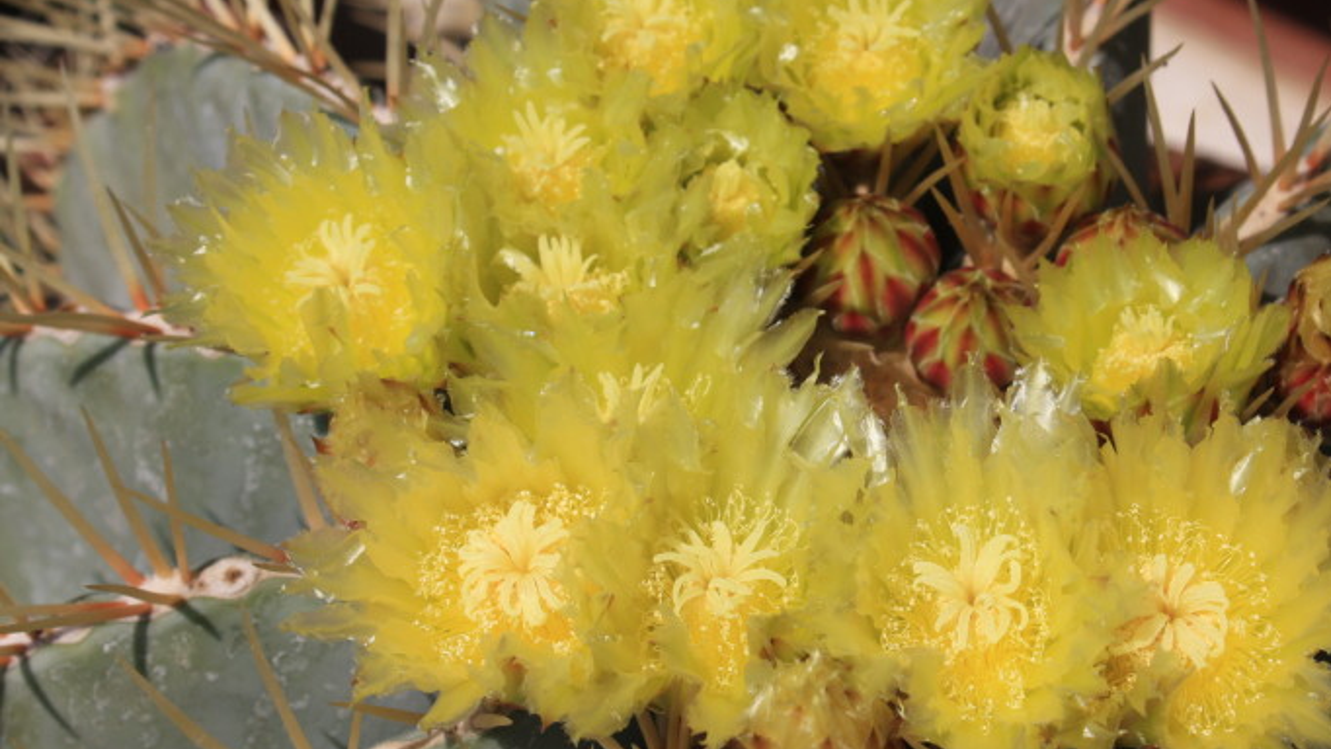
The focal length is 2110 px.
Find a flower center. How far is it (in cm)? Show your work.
Pixel: (976, 588)
Endpoints: (974, 523), (978, 644)
Size in pixels = sqrt((978 - 974)^2 + (644 - 523)^2) = 121 px
True size: about 1.5 cm
Depth = focal length * true size / size in pixels = 2110 * 1.5 / 121 = 26.2 cm
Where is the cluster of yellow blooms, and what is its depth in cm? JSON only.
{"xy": [691, 418], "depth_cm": 26.6}
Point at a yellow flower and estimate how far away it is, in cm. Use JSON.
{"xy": [990, 588], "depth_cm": 25.6}
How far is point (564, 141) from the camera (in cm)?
29.6
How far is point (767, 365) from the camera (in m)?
0.27
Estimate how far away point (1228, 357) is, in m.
0.28
